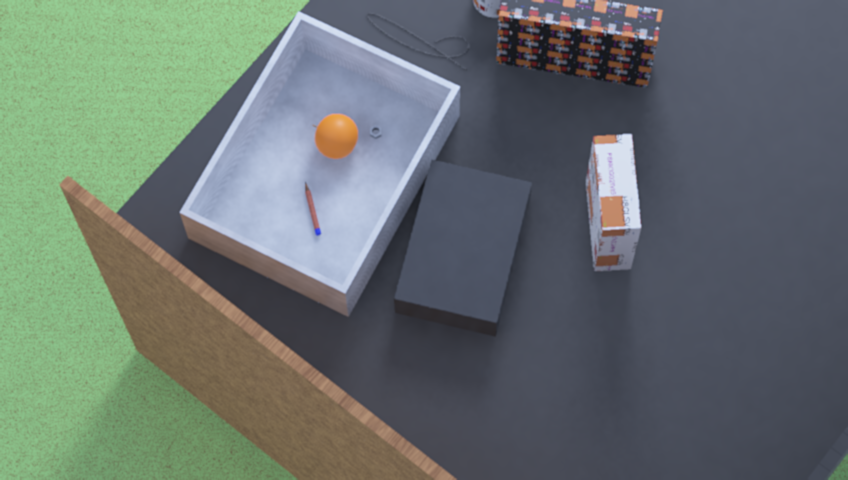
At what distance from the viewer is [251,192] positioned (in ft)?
11.441

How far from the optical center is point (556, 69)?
3.545 metres

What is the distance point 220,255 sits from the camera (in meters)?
3.453

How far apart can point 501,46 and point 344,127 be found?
300mm

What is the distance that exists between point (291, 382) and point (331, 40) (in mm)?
610

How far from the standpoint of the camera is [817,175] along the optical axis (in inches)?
137.48

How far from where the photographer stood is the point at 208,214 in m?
3.474

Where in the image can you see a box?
[613,202]

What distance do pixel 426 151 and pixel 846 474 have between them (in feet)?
3.726

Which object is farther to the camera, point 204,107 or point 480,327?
point 204,107

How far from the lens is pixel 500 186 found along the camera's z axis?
3412 millimetres

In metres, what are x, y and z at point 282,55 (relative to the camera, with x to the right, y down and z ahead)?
(-0.234, -0.305, 3.461)

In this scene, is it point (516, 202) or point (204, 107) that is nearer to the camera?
point (516, 202)

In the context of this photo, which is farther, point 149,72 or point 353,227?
point 149,72

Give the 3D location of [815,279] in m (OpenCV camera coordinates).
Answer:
(0.641, 0.065, 3.429)

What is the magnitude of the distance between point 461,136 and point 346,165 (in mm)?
200

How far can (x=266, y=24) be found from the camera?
14.093 feet

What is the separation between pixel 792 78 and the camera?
3.553 metres
